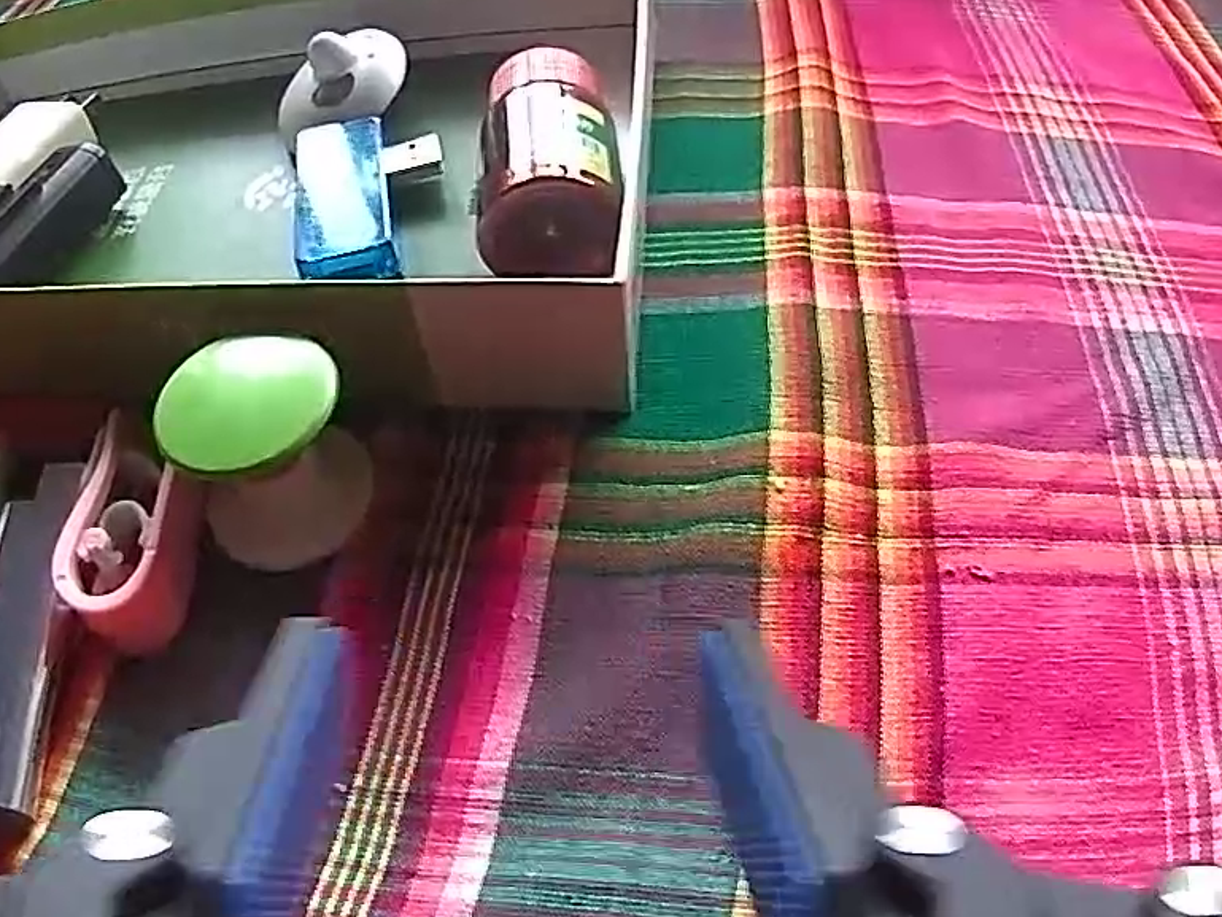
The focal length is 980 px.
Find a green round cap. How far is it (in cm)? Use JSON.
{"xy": [240, 406], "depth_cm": 16.0}
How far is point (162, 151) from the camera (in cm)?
27.3
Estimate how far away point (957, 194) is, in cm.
21.8
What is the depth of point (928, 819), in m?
0.077
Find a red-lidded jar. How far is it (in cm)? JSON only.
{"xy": [549, 205], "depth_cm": 18.8}
